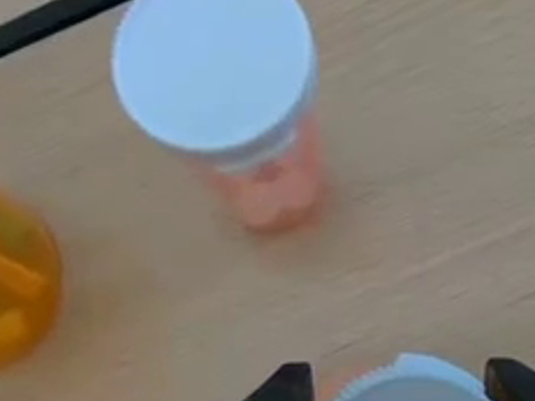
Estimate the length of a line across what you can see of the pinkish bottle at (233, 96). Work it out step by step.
Actual span ≈ 2.4 cm
Endpoints: (122, 104), (312, 92)
Span in the image = √((312 − 122)² + (104 − 92)²) = 190 px
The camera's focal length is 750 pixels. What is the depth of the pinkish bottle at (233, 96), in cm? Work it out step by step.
Depth = focal length × actual span ÷ span in the image = 750 × 2.4 ÷ 190 = 9.5 cm
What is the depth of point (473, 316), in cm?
14.9
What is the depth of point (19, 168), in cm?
15.7
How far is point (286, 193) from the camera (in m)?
0.14
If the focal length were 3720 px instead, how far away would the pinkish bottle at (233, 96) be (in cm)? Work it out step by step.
Depth = focal length × actual span ÷ span in the image = 3720 × 2.4 ÷ 190 = 47.0 cm
